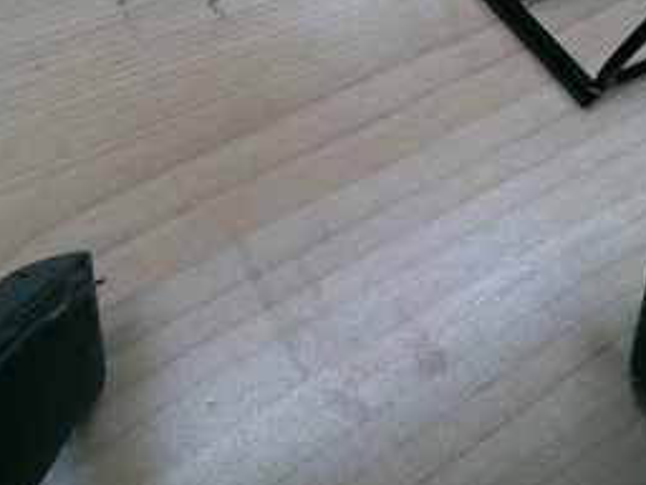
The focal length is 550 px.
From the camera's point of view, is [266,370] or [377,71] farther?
[377,71]

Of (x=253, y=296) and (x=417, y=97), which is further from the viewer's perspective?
(x=417, y=97)

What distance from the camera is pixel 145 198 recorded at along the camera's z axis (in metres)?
0.114

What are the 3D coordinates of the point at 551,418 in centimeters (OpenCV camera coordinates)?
(3.9, 3.0, 9.5)

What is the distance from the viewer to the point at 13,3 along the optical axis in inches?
5.46

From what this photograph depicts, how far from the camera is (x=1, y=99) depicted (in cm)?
12.5

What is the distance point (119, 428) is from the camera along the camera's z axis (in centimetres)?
9.4

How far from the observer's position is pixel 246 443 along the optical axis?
0.306 feet

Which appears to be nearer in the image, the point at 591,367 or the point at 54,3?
the point at 591,367

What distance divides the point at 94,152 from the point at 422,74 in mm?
77

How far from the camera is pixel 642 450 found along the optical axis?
0.093 m

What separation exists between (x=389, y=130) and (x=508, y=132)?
2.6 cm

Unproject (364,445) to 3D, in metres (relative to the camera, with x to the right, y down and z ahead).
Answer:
(0.007, 0.034, 0.093)

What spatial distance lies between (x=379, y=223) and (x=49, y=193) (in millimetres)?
70

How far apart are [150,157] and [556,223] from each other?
86 millimetres

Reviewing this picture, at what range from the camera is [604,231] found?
11.1 centimetres

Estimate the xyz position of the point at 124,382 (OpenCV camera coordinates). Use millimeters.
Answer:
(-36, 25, 97)

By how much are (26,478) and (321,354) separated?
0.164 feet

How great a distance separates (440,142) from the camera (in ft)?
0.395

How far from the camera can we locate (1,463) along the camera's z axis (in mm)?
63

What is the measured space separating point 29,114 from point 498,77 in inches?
4.29
